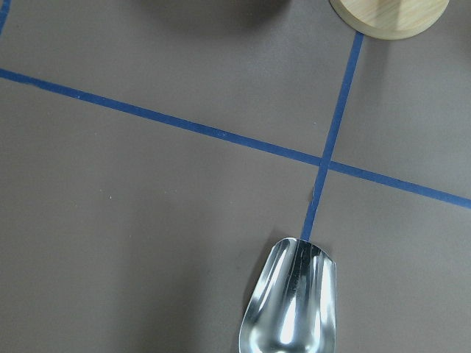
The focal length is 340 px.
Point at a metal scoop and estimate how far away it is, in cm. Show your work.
Location: (290, 314)
Endpoints: (252, 295), (335, 295)
Apparent size = 335 − 252 = 83 px
True size ≈ 9.0 cm
Distance from the camera = focal length × true size ÷ apparent size = 340 × 9.0 ÷ 83 = 36.9 cm
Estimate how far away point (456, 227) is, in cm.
38.4
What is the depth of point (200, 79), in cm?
38.8
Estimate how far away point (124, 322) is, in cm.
37.0
